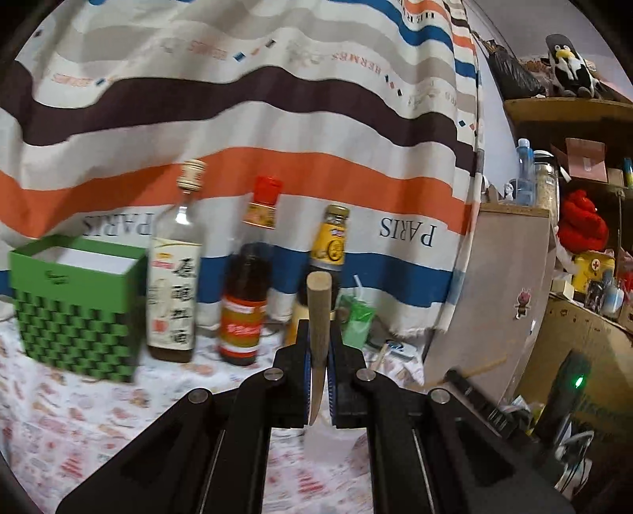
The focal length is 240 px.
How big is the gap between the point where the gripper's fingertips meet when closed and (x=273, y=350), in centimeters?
28.3

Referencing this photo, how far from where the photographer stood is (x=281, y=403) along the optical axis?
0.226 ft

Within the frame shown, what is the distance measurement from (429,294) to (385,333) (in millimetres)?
197

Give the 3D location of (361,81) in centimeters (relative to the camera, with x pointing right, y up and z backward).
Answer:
(7.2, 28.3, -29.5)

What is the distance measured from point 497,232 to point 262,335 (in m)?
0.476

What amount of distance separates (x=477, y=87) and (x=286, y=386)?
0.696 metres

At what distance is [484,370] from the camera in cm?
34.0

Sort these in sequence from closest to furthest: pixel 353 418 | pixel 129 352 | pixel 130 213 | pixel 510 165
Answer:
pixel 353 418
pixel 129 352
pixel 130 213
pixel 510 165

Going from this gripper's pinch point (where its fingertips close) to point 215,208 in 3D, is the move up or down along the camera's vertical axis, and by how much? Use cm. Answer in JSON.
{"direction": "up", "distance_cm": 10.6}

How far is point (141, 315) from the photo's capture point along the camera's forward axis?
24.7 cm

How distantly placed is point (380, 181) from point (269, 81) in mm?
244

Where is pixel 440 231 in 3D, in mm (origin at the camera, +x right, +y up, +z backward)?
(201, 53, -350)

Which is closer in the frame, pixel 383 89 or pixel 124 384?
pixel 124 384

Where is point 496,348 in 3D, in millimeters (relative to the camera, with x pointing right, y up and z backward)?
(328, -153, -330)

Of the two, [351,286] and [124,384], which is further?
[351,286]

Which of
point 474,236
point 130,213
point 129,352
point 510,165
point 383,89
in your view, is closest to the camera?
point 129,352

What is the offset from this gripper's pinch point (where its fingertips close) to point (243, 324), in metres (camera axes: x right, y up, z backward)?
(-0.093, -0.044, -0.171)

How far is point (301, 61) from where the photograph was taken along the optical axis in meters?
0.283

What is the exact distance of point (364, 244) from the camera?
41.6cm

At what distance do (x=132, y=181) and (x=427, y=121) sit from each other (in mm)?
477

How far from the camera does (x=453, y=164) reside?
346 mm

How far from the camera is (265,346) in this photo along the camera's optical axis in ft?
1.288

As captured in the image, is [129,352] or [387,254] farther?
[387,254]

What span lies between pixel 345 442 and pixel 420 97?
0.599 meters

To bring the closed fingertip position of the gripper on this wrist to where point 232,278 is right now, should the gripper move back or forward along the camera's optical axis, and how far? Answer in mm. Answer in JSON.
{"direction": "forward", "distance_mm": 168}

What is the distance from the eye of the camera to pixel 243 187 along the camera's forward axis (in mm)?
294

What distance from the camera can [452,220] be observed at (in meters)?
0.402
